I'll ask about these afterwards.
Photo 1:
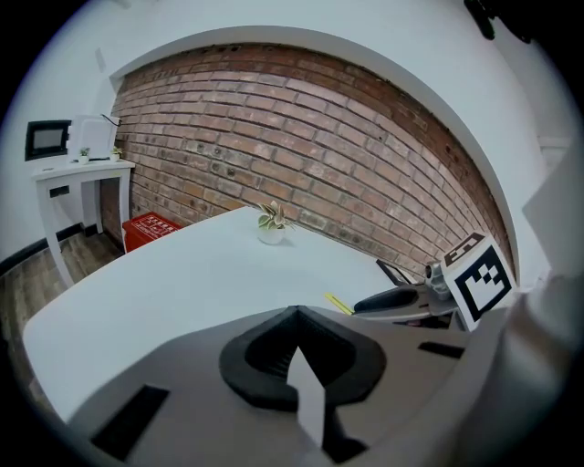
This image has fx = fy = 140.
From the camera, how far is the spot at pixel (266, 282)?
It's 20 cm away.
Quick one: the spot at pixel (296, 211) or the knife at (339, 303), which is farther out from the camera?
It would be the spot at pixel (296, 211).
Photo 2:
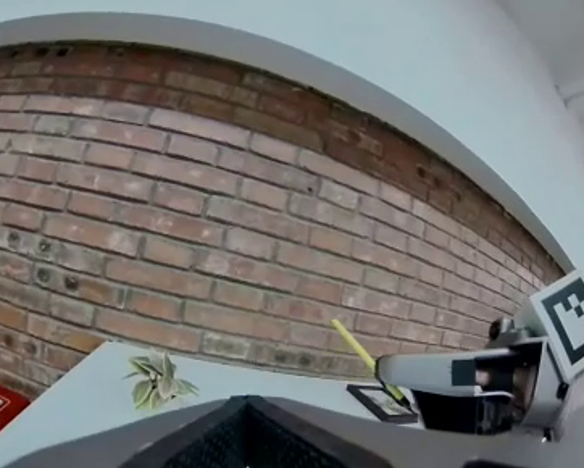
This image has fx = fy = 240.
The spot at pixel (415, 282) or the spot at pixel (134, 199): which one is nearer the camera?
It looks like the spot at pixel (134, 199) is nearer.
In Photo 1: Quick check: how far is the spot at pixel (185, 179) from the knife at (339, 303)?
roughly 72 cm
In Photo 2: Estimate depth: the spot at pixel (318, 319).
Roughly 56 cm.
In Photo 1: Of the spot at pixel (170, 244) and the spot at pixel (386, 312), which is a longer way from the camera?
The spot at pixel (170, 244) is the farther one.
